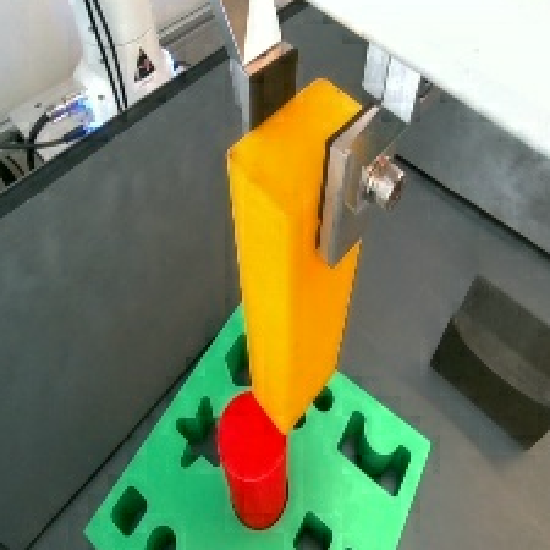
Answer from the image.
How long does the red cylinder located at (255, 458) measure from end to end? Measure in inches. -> Best guess, 3.9 inches.
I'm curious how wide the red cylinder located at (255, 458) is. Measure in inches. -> I'd say 1.8 inches.
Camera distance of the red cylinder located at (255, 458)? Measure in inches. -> Close to 10.2 inches.
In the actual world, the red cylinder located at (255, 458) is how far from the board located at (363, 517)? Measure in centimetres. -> approx 13.5 centimetres
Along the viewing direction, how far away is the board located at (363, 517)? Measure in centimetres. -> About 33.6 centimetres.
